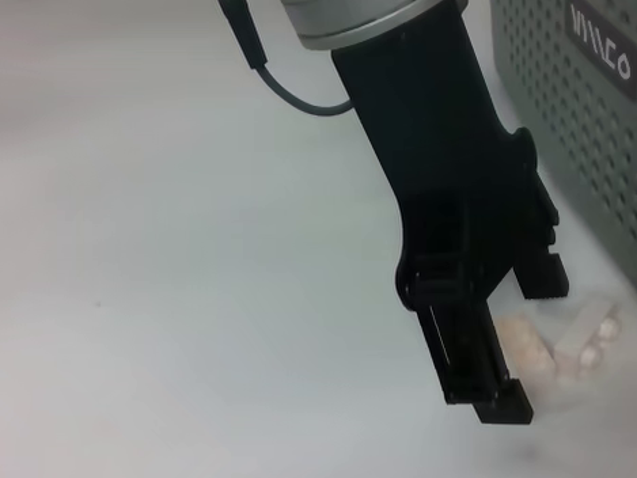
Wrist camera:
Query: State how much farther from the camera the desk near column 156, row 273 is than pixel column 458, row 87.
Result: ~189 millimeters
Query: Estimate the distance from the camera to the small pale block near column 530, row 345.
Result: ~326 millimeters
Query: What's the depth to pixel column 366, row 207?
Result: ~412 millimeters
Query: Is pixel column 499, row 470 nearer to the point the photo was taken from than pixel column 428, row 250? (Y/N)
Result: N
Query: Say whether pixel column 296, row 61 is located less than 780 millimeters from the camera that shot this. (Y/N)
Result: Y
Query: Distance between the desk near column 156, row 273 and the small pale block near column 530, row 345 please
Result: ~187 millimeters
